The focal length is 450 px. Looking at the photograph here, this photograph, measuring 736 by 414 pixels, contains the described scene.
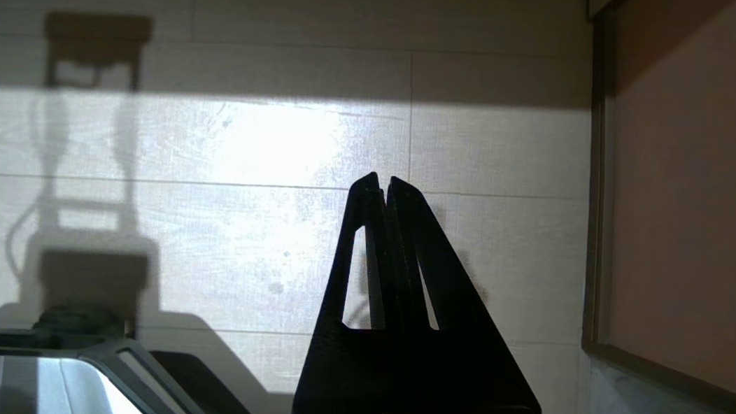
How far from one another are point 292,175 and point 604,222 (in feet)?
1.347

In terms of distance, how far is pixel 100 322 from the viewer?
518 millimetres

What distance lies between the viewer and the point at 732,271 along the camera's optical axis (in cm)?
41.3

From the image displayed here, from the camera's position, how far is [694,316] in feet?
1.477

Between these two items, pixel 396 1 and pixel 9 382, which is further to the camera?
pixel 396 1

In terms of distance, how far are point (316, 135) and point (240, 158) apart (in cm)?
10.8

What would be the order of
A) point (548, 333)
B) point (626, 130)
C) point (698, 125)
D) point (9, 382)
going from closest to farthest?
point (9, 382), point (698, 125), point (626, 130), point (548, 333)

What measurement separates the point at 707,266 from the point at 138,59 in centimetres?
70.9

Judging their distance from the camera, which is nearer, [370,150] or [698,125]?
[698,125]

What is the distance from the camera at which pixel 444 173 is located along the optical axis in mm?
619

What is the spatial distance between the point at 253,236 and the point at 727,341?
1.692 ft

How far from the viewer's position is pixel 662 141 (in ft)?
1.657

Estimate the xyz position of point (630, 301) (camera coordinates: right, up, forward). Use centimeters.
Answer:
(30.9, -11.1, 54.6)

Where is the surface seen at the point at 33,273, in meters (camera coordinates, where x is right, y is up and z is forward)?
(-0.447, -0.088, 0.585)

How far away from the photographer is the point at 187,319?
59.3cm

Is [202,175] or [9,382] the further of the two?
[202,175]

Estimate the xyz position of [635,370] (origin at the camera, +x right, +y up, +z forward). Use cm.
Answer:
(28.9, -17.8, 50.0)

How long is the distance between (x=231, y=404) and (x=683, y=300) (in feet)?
1.765

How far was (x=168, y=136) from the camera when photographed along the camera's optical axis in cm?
60.4

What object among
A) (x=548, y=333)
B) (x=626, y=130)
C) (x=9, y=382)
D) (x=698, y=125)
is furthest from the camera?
(x=548, y=333)

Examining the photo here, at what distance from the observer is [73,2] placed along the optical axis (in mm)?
606

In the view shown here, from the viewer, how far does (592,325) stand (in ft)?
1.950

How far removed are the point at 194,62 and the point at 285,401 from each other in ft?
1.553
